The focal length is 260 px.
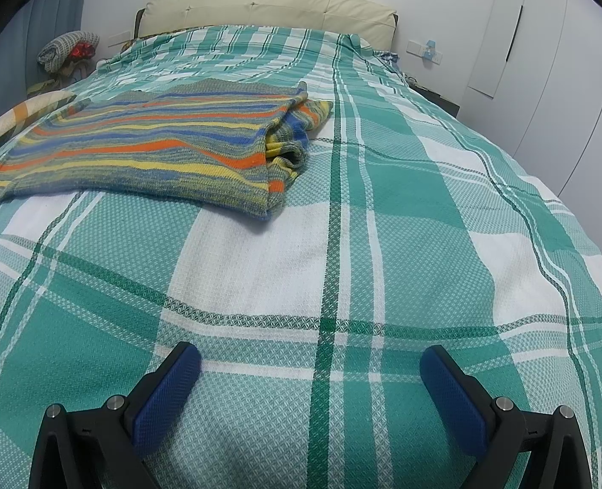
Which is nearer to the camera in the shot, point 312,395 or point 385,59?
point 312,395

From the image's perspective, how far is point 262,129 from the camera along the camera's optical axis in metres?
0.185

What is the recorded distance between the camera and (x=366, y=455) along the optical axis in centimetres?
7.0

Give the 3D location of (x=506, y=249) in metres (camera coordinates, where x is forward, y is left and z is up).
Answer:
(0.147, -0.148, 0.000)

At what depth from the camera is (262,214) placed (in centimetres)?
13.5

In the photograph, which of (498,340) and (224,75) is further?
(224,75)

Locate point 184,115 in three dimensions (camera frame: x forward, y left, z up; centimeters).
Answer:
(22.6, 11.9, 13.5)

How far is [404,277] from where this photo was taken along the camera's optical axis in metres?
0.116

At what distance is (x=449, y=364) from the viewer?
7.8 centimetres

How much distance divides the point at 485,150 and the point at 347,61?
1.125 meters

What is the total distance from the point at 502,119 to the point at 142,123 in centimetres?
170.1

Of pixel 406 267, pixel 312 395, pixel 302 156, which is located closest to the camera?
pixel 312 395

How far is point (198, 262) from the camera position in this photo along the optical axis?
11.1 centimetres

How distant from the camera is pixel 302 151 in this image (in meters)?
0.181

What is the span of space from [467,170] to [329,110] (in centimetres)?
16.4

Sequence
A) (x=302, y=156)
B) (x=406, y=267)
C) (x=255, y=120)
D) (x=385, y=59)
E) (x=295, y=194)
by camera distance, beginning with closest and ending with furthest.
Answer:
1. (x=406, y=267)
2. (x=295, y=194)
3. (x=302, y=156)
4. (x=255, y=120)
5. (x=385, y=59)

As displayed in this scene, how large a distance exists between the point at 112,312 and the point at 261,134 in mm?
150

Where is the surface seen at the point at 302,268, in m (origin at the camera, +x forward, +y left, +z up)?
(0.114, -0.001, -0.011)

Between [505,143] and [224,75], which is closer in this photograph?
[224,75]

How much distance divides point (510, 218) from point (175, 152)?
0.272 m

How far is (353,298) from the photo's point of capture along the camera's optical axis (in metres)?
0.106

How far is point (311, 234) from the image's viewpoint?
13.2cm
